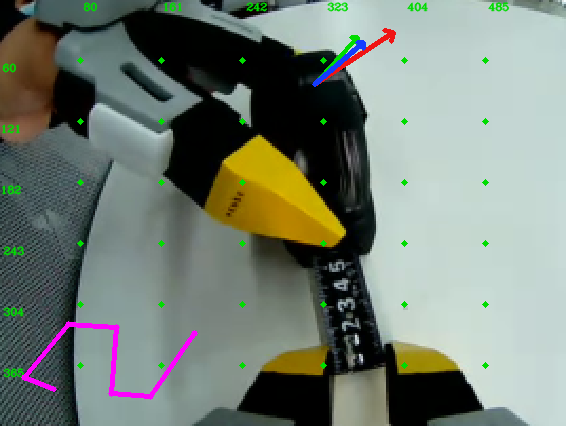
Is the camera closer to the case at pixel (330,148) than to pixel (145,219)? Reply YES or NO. YES
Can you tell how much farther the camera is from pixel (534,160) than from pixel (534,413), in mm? 73 millimeters
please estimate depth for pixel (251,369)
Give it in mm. 129 millimeters
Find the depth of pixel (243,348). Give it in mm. 136 millimeters
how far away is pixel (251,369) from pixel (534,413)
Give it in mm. 148 millimeters
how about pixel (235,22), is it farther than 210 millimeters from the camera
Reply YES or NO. NO
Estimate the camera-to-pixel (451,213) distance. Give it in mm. 145 millimeters
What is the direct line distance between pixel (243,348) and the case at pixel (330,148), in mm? 106 millimeters
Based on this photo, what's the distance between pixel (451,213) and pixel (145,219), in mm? 212 millimeters
